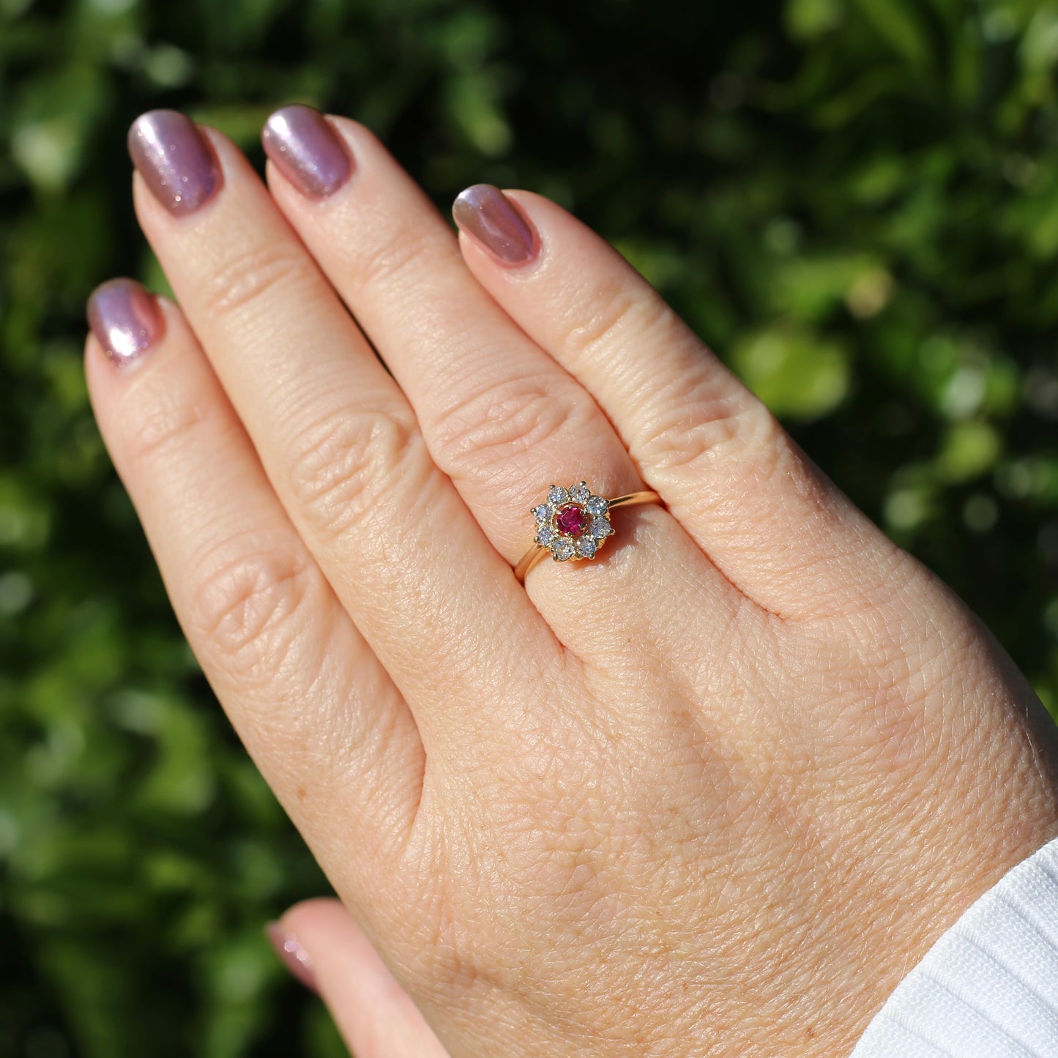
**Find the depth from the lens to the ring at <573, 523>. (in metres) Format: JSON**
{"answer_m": 0.200}

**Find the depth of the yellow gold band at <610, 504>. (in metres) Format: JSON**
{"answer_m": 0.203}

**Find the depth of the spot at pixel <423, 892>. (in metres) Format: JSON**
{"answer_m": 0.200}

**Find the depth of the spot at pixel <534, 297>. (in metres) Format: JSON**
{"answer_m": 0.216}

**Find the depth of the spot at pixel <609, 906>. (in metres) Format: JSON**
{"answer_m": 0.194}

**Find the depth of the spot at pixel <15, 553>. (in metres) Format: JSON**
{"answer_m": 0.249}

